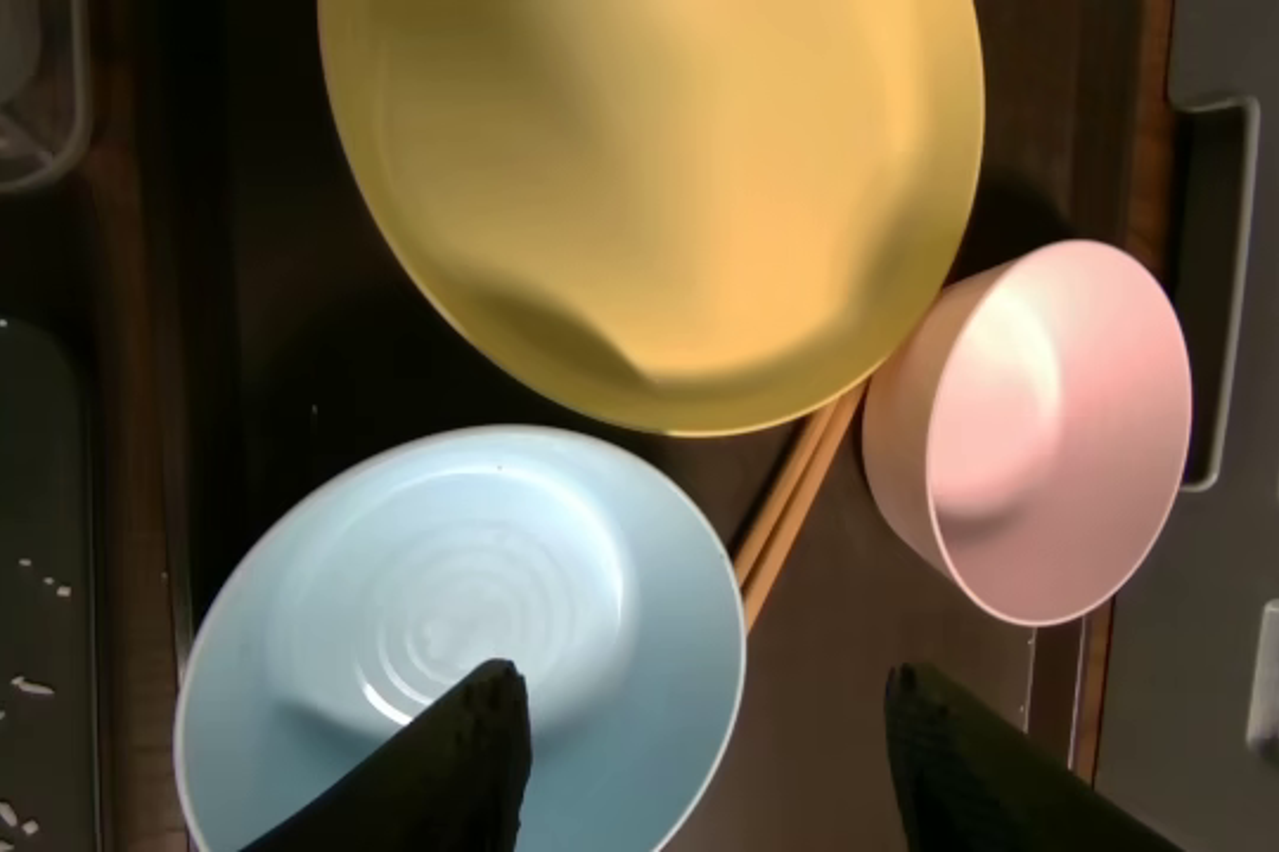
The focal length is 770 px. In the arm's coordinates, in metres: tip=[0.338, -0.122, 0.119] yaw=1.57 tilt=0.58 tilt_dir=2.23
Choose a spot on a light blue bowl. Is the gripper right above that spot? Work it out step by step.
Light blue bowl: at (503, 543)
Going straight down, the gripper lands at: (487, 509)
Error right in the picture: about 0.004 m
Error up in the picture: about -0.010 m
Picture right, in the arm's axes = (cos(yaw), sin(yaw)) = (cos(1.57), sin(1.57)) = (0.001, 1.000)
Picture up, in the arm's axes = (-sin(yaw), cos(yaw)) = (-1.000, 0.001)
Move = error right * picture right + error up * picture up = 0.004 * (0.001, 1.000) + (-0.010) * (-1.000, 0.001) = (0.010, 0.004) m
Target = tip + move = (0.338, -0.122) + (0.010, 0.004) = (0.348, -0.118) m
Distance to move = sqrt(0.010^2 + 0.004^2) = 0.011 m
Lined up (within 0.02 m)? 0.011 < 0.02, so yes
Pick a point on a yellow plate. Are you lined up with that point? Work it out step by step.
Yellow plate: at (666, 173)
Going straight down, the gripper lands at: (487, 509)
Error right in the picture: about 0.051 m
Error up in the picture: about 0.090 m
Picture right, in the arm's axes = (cos(yaw), sin(yaw)) = (cos(1.57), sin(1.57)) = (0.001, 1.000)
Picture up, in the arm's axes = (-sin(yaw), cos(yaw)) = (-1.000, 0.001)
Move = error right * picture right + error up * picture up = 0.051 * (0.001, 1.000) + 0.090 * (-1.000, 0.001) = (-0.090, 0.051) m
Target = tip + move = (0.338, -0.122) + (-0.090, 0.051) = (0.248, -0.071) m
Distance to move = sqrt((-0.090)^2 + 0.051^2) = 0.103 m
Lined up (within 0.02 m)? 0.103 >= 0.02, so no
